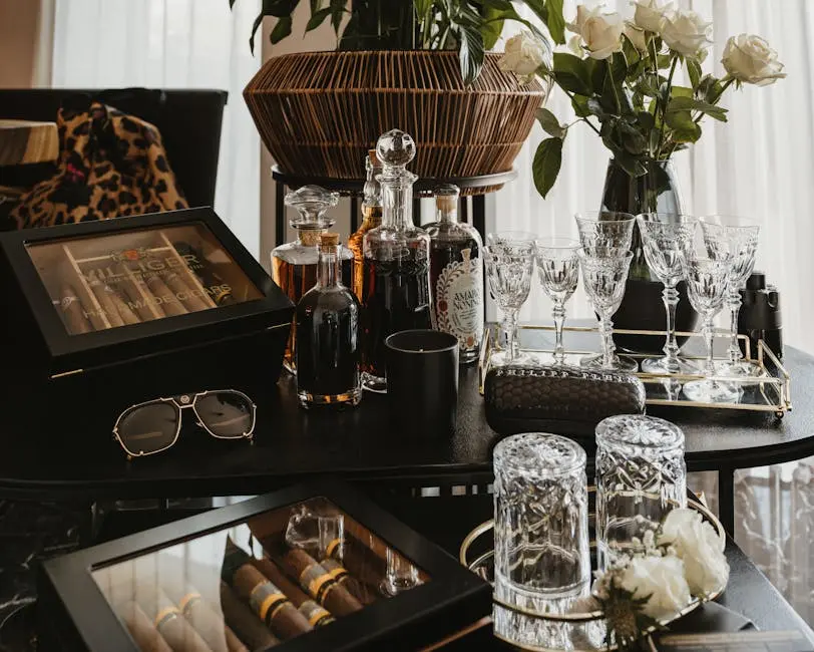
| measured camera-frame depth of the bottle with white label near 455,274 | 4.7 feet |
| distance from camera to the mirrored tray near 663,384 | 4.4 feet |
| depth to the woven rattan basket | 5.0 feet |
